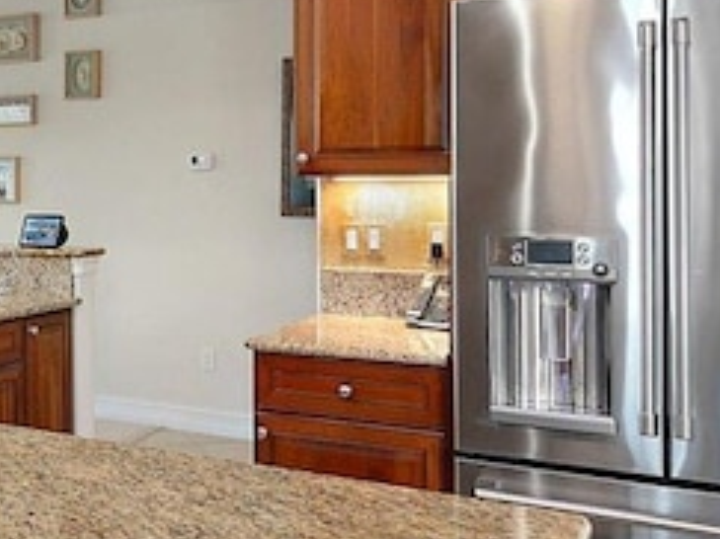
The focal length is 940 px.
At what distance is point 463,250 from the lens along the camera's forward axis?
2.56 meters

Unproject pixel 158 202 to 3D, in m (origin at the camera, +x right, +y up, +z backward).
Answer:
(-1.16, 0.38, -5.27)

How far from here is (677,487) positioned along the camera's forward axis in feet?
7.99

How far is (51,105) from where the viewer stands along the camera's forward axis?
5448 mm

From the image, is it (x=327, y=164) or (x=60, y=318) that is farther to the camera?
(x=60, y=318)

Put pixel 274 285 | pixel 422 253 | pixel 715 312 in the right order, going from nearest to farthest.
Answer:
pixel 715 312
pixel 422 253
pixel 274 285

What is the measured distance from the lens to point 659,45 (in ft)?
7.80

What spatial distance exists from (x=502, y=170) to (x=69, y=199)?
3.61 meters

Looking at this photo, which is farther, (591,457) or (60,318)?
(60,318)

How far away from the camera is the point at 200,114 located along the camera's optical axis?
5109mm

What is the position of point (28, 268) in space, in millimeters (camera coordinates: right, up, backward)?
(-1382, 3, -3754)

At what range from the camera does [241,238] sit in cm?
510

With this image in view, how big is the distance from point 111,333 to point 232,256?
0.94 metres

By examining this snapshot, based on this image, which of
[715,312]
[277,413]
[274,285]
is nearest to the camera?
[715,312]

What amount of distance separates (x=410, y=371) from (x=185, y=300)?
2.77 meters

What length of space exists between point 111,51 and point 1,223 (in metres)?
1.35

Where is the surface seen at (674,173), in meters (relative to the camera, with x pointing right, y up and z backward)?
(0.71, 0.23, -2.38)

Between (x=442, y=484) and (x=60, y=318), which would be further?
(x=60, y=318)

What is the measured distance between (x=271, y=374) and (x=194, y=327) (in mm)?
2474

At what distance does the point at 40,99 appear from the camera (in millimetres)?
5468

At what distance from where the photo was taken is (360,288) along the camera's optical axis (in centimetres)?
360

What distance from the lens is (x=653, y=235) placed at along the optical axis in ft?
7.88

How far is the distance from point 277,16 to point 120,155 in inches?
49.1
